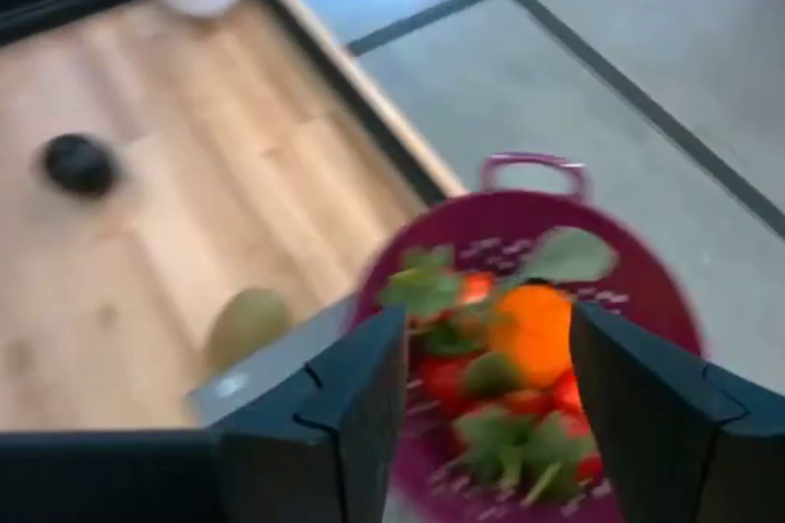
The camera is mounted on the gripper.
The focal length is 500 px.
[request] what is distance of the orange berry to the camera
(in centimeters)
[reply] roughly 21.0 cm
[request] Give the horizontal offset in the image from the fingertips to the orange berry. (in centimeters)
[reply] right 2.4 cm
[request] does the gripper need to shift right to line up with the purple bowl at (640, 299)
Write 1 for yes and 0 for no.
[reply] 1
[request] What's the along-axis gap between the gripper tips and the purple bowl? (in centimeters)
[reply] roughly 11.7 cm
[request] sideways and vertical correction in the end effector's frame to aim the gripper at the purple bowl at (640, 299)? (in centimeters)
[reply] right 7.8 cm, down 5.2 cm
